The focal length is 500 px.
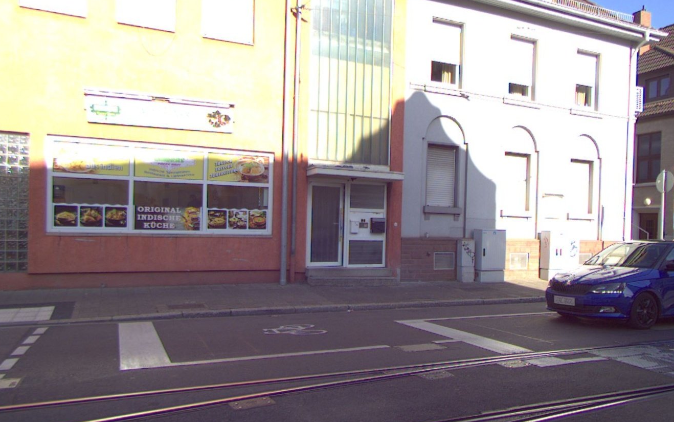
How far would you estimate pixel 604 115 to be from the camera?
52.7 ft

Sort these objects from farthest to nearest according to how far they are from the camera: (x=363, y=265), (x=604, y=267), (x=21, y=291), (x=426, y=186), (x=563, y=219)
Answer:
(x=563, y=219)
(x=426, y=186)
(x=363, y=265)
(x=21, y=291)
(x=604, y=267)

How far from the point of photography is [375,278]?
480 inches

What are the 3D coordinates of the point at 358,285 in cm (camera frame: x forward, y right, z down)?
(1158, 50, 166)

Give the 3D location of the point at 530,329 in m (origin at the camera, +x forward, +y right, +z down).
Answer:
(7.48, 2.90, 1.70)

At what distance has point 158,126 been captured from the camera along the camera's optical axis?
10.7 meters

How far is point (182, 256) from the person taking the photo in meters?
10.9

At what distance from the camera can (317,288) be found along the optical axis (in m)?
10.8

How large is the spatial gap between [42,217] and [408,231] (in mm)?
8348

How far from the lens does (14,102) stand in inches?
381

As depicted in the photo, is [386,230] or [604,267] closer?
[604,267]

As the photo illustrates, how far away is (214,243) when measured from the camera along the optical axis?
1110cm

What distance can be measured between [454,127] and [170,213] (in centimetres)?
776

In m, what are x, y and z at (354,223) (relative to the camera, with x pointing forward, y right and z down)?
(12.57, 0.44, 0.29)

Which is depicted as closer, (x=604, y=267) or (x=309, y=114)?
(x=604, y=267)

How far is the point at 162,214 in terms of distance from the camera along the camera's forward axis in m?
10.8

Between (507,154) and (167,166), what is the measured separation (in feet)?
31.5

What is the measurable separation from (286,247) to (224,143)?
8.81ft

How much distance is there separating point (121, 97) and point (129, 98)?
142mm

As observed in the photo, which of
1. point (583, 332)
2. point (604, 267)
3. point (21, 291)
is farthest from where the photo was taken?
point (21, 291)

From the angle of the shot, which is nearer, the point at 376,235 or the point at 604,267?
the point at 604,267

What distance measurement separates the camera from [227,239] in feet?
36.9

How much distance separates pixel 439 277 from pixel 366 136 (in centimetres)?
407
